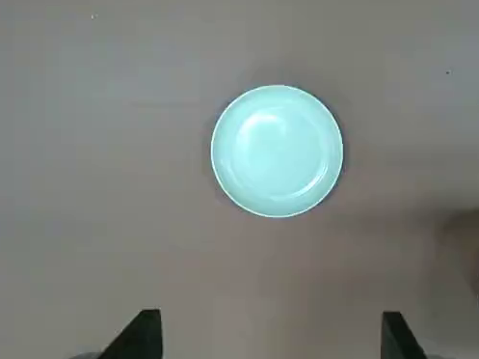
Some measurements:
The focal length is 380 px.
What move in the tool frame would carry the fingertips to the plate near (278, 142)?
left by 0.9 inches; up by 3.1 inches; forward by 17.1 inches

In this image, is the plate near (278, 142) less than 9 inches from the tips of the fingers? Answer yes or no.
no

